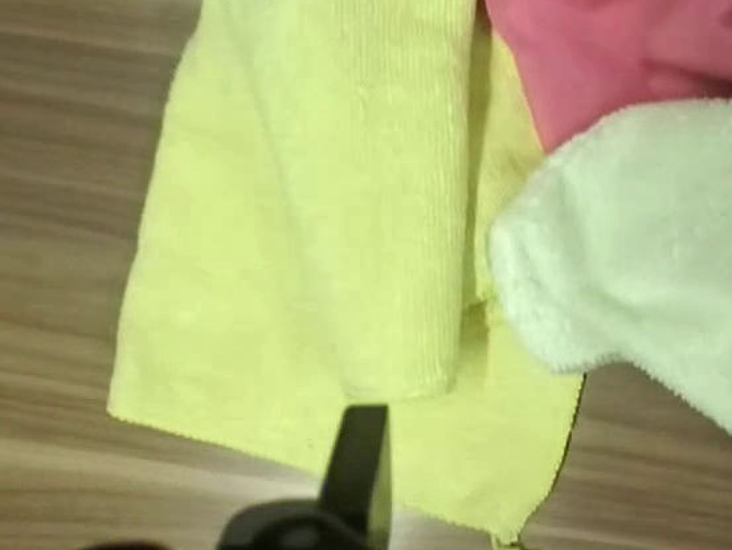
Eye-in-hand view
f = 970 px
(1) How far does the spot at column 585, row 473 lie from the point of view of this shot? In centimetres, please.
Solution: 32.6cm
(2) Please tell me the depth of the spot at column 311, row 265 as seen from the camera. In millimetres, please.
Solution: 299mm
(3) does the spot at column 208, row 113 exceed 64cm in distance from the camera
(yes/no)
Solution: no
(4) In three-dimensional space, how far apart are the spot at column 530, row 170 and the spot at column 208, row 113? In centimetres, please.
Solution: 10.9cm
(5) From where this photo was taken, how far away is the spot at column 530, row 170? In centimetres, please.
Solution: 30.6cm
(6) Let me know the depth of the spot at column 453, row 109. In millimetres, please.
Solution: 287mm
